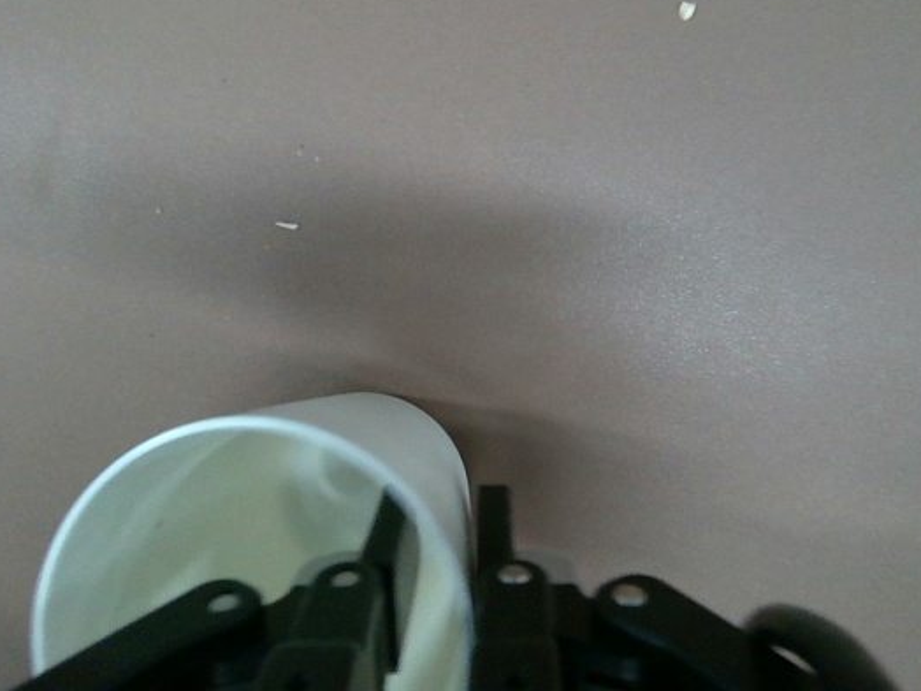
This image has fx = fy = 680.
how far the cup at x=225, y=524 from gripper fingers
[m]
0.053
